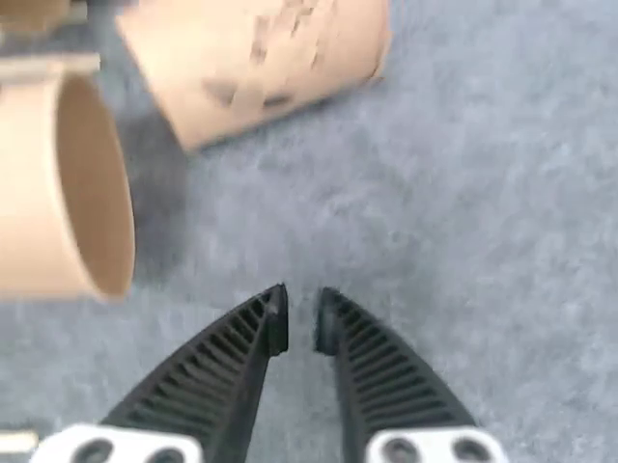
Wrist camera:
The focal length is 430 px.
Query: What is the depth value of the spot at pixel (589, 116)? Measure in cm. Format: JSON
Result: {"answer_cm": 24.9}
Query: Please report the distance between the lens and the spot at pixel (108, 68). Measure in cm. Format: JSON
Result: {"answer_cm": 19.6}
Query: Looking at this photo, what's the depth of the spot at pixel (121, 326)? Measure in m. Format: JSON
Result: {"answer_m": 0.169}
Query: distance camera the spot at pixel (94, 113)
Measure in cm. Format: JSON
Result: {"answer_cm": 15.6}
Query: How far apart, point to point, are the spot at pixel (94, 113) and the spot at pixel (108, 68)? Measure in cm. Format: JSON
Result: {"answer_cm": 5.3}
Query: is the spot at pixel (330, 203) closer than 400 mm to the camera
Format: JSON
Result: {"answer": true}
